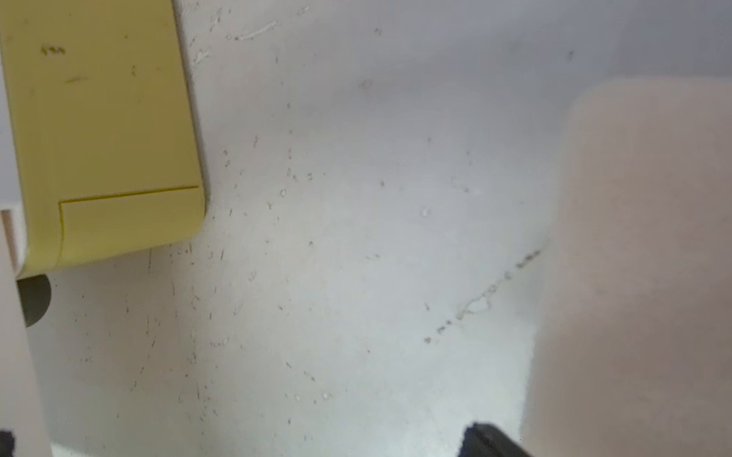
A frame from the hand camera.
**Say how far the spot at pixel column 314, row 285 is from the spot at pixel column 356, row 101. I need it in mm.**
About 59 mm

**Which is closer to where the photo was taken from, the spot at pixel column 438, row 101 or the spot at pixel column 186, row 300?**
The spot at pixel column 438, row 101

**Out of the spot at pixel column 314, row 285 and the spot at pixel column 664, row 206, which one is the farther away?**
The spot at pixel column 314, row 285

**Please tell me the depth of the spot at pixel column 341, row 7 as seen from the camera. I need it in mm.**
About 147 mm

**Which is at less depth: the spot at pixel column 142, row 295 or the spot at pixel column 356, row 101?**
The spot at pixel column 356, row 101

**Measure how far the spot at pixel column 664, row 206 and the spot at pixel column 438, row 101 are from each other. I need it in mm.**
About 54 mm

